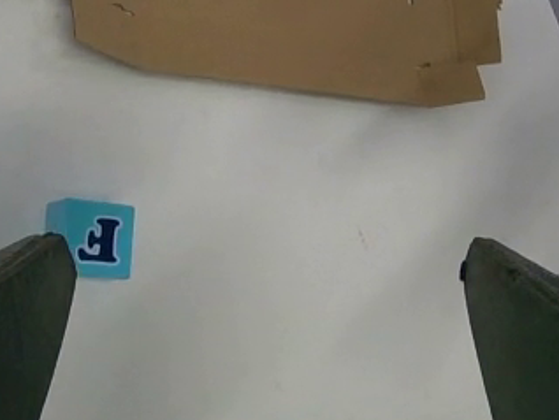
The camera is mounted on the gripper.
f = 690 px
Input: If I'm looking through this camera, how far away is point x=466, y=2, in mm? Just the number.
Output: 443
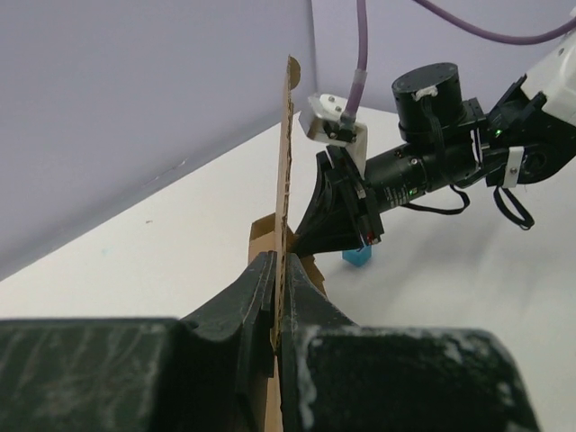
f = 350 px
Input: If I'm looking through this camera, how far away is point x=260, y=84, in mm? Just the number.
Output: 842
